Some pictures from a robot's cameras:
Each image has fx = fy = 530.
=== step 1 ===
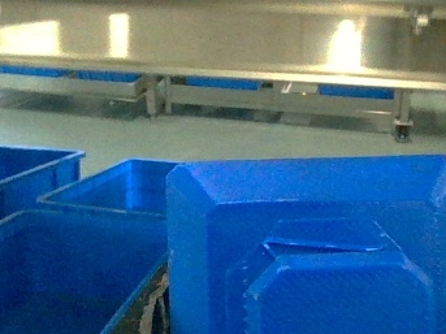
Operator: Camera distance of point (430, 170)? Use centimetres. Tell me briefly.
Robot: 7.8cm.
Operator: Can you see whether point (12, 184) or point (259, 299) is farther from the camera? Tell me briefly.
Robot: Probably point (12, 184).
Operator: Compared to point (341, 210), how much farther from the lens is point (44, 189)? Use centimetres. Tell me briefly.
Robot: The gap is 116.1cm.
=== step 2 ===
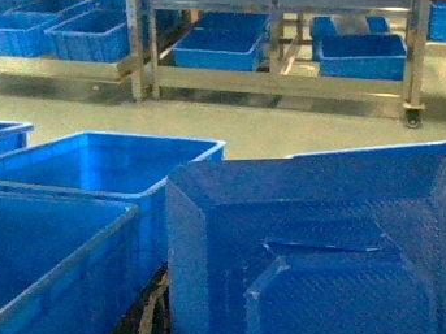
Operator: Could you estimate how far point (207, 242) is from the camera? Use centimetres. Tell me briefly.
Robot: Close to 6.9cm.
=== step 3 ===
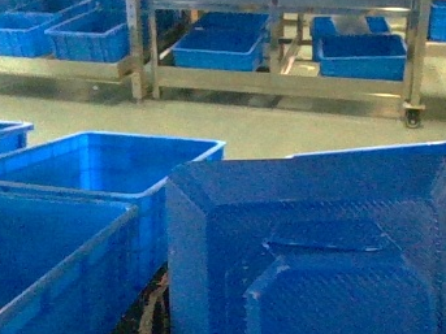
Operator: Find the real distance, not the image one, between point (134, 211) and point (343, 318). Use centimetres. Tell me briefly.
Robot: Estimated: 58.8cm.
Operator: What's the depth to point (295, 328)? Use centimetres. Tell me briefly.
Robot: 6.7cm or so.
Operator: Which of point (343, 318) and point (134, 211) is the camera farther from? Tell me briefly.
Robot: Point (134, 211), by depth.
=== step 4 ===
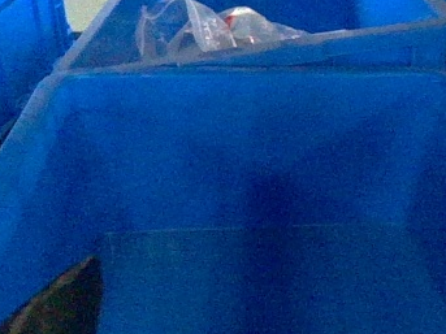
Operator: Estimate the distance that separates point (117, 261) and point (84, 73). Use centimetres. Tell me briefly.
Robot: Close to 16.4cm.
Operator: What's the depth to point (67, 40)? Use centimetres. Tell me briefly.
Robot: Estimated at 89.5cm.
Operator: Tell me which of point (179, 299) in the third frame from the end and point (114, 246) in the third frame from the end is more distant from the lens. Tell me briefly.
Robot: Point (114, 246) in the third frame from the end sits farther back.
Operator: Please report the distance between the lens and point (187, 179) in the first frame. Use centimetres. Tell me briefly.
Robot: The camera is 7.7cm from point (187, 179) in the first frame.
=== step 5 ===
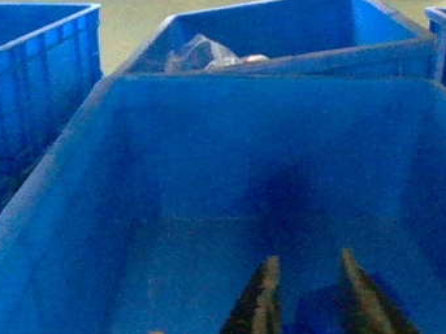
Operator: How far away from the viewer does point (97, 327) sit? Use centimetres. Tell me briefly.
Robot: Close to 39.9cm.
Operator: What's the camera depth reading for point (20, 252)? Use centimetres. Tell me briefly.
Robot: Point (20, 252) sits about 26.5cm away.
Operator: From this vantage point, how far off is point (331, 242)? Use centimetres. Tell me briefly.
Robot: Depth: 52.8cm.
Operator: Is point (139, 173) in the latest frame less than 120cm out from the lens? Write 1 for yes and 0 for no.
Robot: 1
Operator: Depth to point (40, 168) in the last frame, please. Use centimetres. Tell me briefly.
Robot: Looks like 32.6cm.
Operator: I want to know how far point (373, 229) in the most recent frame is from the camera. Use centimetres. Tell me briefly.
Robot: Estimated at 54.5cm.
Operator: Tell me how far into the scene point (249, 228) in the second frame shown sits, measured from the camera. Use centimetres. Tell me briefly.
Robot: Roughly 6.8cm from the viewpoint.
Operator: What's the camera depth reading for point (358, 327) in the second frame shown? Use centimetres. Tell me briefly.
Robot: About 6.6cm from the camera.
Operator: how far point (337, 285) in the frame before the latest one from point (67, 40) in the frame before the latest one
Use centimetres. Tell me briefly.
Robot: Looks like 65.7cm.
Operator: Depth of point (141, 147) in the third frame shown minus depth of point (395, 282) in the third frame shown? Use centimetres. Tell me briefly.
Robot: 102.8cm farther.
